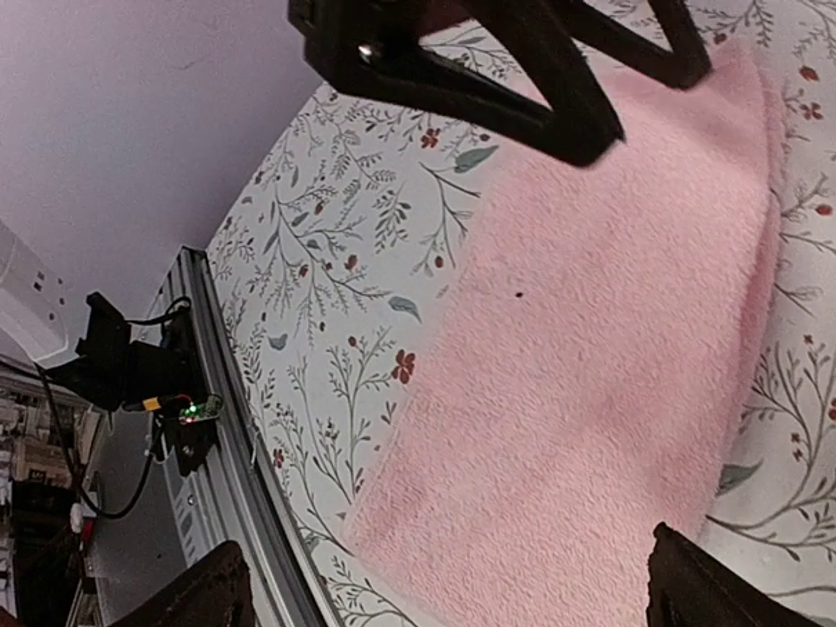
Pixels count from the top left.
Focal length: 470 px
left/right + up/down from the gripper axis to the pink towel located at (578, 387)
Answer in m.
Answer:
Right: 0.059 m, then down: 0.023 m.
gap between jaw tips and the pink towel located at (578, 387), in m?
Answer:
About 0.127 m.
